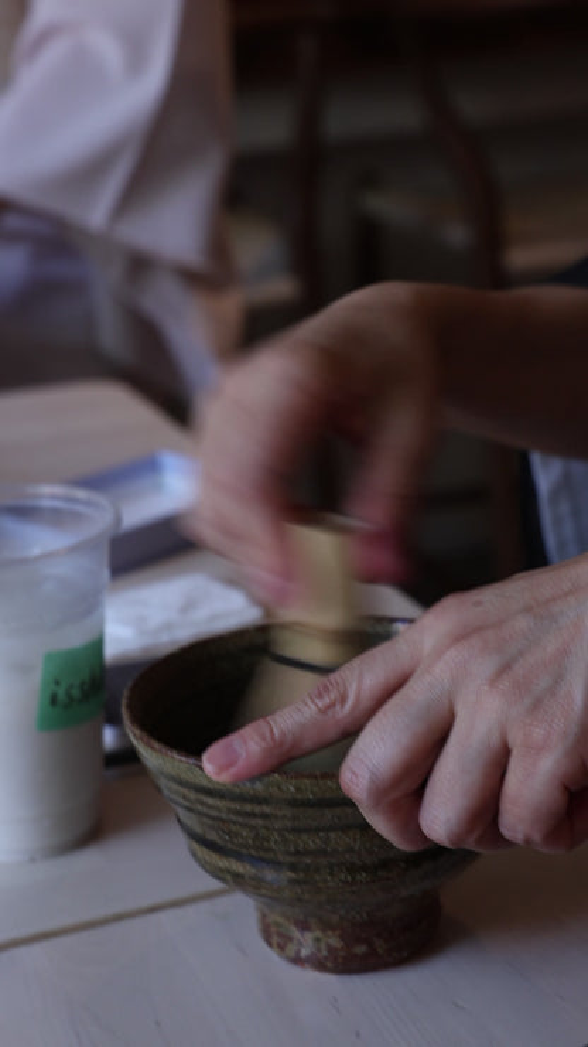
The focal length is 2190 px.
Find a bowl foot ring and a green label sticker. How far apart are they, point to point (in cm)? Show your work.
Bowl foot ring: pixel (349, 935), depth ≈ 69.1 cm
Green label sticker: pixel (71, 686), depth ≈ 77.4 cm
Offset in the image plane ≈ 12.1 cm
Depth offset = 77.4 − 69.1 = 8.3 cm
Distance = √(offset in the image plane² + depth offset²) = √(12.1² + 8.3²) = 14.7 cm
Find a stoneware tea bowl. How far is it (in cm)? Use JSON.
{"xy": [281, 821], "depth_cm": 66.4}
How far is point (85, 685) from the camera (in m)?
0.781
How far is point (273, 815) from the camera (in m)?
0.665
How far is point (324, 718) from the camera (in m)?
0.686
